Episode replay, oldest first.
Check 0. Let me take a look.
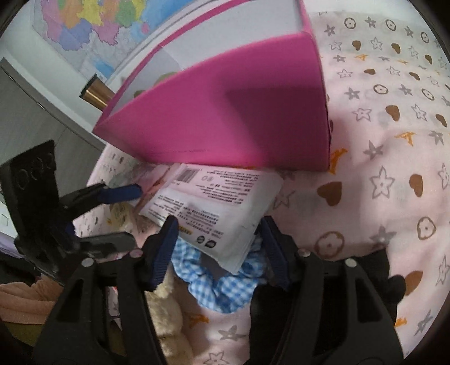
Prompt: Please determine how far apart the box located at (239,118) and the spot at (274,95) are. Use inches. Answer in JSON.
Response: {"answer_in": 1.1}

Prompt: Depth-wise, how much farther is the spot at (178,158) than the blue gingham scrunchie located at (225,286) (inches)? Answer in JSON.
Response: {"answer_in": 3.9}

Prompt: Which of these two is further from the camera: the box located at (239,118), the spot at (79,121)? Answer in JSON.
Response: {"answer": "spot at (79,121)"}

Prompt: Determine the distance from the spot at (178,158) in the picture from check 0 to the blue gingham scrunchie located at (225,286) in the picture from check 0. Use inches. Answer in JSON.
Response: {"answer_in": 5.7}

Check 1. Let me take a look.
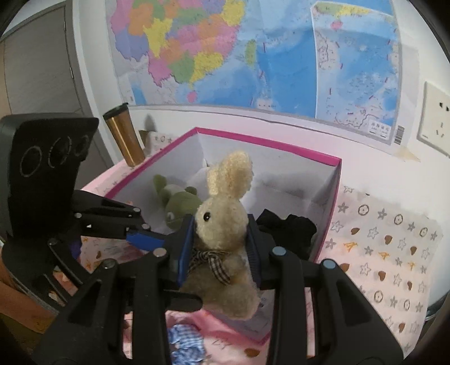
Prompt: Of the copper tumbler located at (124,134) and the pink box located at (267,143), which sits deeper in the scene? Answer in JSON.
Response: {"answer": "copper tumbler"}

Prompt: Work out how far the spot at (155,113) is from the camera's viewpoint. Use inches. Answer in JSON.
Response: {"answer_in": 20.7}

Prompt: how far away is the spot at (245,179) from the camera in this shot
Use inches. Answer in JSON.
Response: {"answer_in": 4.5}

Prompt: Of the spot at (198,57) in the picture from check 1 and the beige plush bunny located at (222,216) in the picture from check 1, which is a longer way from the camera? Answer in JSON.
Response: {"answer": "spot at (198,57) in the picture from check 1"}

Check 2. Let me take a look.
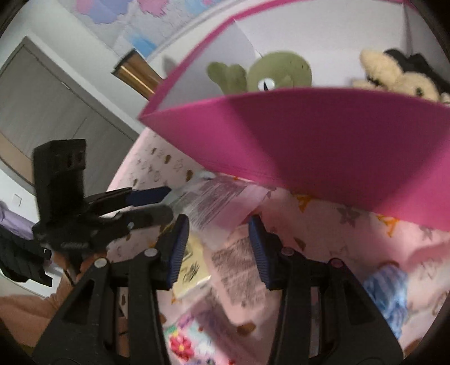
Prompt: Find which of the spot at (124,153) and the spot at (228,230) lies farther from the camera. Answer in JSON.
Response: {"answer": "spot at (124,153)"}

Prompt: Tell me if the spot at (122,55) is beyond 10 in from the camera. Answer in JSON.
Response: {"answer": true}

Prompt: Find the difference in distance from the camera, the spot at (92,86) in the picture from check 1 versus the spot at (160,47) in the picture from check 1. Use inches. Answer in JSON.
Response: {"answer_in": 24.2}

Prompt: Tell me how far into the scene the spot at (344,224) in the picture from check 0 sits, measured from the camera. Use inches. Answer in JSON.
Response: {"answer_in": 3.4}

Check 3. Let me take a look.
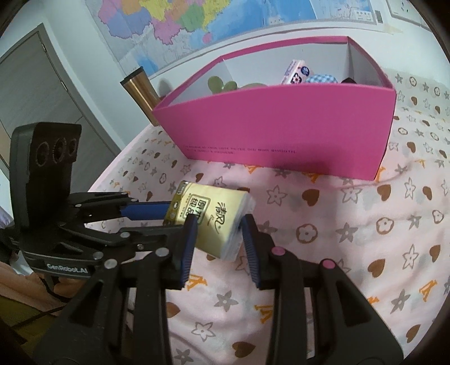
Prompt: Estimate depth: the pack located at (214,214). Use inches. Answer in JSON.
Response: {"answer_in": 4.9}

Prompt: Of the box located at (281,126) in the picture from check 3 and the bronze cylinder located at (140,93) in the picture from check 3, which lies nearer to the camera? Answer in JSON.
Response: {"answer": "box"}

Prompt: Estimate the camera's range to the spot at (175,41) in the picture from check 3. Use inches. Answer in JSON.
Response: {"answer_in": 15.0}

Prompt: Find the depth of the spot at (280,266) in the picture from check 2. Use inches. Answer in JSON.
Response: {"answer_in": 2.7}

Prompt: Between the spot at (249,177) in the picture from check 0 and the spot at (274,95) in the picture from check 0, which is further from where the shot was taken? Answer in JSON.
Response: {"answer": "spot at (249,177) in the picture from check 0"}

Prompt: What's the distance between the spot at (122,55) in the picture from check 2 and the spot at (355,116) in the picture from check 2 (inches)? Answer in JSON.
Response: {"answer_in": 29.5}

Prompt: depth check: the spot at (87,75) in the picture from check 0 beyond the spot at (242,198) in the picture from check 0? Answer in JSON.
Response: {"answer": true}

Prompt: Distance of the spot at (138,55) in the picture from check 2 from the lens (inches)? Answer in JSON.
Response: {"answer_in": 12.2}

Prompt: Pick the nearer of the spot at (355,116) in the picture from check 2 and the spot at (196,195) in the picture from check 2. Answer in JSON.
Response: {"answer": "spot at (355,116) in the picture from check 2"}

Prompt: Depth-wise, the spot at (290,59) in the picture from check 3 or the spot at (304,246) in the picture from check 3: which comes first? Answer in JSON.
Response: {"answer": "spot at (304,246) in the picture from check 3"}

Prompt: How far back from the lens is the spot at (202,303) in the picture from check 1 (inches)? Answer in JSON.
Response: {"answer_in": 3.3}

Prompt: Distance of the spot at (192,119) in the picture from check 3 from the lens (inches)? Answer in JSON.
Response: {"answer_in": 7.9}

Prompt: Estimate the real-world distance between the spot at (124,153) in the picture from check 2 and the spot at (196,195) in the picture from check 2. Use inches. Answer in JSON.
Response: {"answer_in": 54.5}

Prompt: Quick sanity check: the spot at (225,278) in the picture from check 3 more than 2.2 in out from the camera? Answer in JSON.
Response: {"answer": true}

